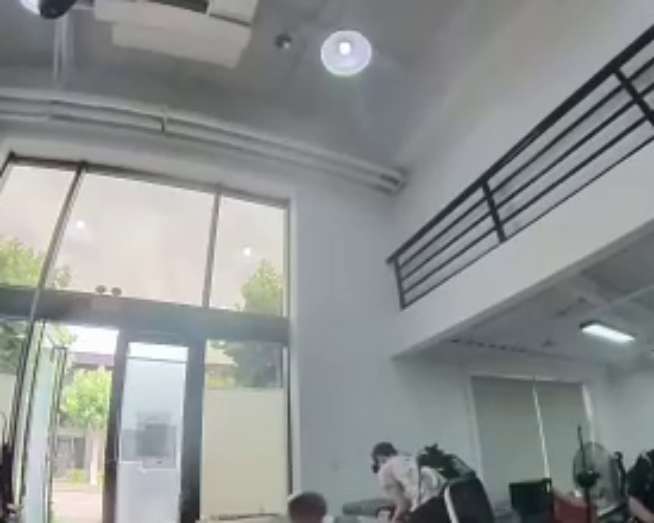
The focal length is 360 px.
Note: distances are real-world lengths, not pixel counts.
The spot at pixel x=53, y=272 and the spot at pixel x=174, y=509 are 2.7m apart.
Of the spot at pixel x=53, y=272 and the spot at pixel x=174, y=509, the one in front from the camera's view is the spot at pixel x=174, y=509.
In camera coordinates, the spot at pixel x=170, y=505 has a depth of 2.5m.
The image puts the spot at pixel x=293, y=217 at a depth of 4.4m.
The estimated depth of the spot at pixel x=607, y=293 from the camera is 2.9m.
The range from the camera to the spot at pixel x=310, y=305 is 3.8m.
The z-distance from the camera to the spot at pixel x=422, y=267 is 4.0m.
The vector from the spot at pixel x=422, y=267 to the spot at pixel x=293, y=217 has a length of 1.6m.
